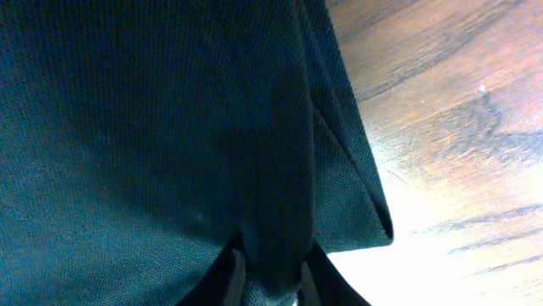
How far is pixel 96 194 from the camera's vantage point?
89 mm

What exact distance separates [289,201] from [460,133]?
57 mm

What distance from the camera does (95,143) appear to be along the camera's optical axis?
0.081 meters

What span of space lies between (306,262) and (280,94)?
4.5cm

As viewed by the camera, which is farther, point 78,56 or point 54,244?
point 54,244

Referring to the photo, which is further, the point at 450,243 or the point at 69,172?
the point at 450,243

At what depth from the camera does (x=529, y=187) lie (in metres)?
0.096

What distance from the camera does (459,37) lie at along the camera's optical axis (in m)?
0.072

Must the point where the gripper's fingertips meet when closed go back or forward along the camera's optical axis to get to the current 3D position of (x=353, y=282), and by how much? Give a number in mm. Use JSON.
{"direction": "forward", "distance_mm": 20}

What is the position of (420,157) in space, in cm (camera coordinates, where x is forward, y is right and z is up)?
(8.8, 4.9, -0.2)

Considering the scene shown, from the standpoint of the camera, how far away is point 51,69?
70 mm

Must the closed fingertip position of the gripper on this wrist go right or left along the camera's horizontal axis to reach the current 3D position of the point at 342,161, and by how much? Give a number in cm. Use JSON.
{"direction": "right", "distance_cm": 2.3}

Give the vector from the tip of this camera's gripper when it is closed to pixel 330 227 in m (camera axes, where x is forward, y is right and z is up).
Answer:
(0.003, 0.022, 0.008)

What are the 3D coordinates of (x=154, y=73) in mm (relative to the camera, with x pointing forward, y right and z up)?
(73, -31, 21)

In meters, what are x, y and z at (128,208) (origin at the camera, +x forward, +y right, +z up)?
(0.092, -0.047, -0.019)

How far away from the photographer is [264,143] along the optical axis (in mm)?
79

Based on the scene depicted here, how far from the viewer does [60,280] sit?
104 millimetres

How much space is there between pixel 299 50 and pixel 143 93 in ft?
0.143

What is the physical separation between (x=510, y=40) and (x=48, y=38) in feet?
0.388

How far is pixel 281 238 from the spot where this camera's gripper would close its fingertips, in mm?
13

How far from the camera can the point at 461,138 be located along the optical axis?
8.5 centimetres

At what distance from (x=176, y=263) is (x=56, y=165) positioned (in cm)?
5.2

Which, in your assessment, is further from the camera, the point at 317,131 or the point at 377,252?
the point at 377,252

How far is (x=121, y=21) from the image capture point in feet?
0.217
